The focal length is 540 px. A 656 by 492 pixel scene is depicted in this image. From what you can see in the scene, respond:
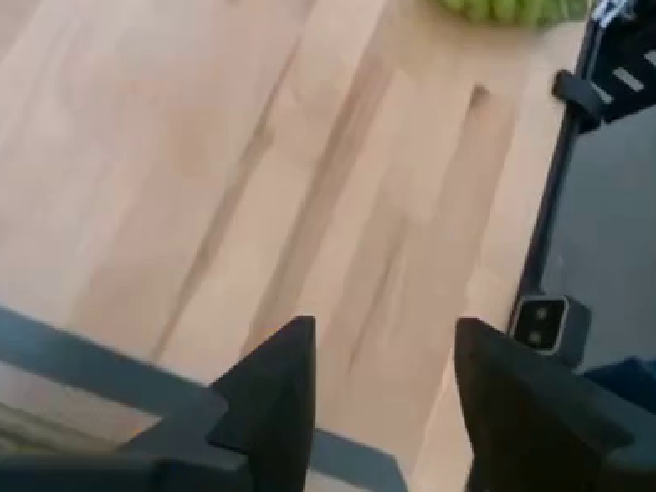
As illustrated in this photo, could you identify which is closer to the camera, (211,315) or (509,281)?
(211,315)

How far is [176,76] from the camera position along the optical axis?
33.4 cm

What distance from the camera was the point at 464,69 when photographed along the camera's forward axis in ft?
1.41

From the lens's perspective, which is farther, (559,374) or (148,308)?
(148,308)

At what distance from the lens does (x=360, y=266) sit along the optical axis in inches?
14.38

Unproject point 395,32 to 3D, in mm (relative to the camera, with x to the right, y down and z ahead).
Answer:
(51, -160, 407)

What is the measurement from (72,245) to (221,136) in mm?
109

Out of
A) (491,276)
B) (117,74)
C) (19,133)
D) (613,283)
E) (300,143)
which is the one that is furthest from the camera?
(613,283)

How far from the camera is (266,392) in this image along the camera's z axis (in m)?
0.07

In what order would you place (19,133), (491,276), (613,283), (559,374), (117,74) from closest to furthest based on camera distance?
(559,374)
(19,133)
(117,74)
(491,276)
(613,283)

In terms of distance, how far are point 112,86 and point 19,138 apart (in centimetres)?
5.9

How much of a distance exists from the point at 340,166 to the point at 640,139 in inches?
69.67

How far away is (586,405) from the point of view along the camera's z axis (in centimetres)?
6.8

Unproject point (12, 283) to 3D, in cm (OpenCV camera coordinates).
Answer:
(-16.4, 2.0, 28.2)

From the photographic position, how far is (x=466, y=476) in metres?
0.37

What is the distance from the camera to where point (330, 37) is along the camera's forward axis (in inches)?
15.11

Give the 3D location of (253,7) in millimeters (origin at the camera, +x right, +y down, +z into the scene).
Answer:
(-49, -159, 363)

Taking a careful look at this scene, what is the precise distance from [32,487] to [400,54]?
411mm

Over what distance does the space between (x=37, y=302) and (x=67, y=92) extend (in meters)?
0.12

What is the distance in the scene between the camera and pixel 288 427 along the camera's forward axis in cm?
7.7

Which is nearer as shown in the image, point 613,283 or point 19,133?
point 19,133

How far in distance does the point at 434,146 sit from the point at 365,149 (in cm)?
5.9

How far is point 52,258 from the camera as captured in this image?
291 mm
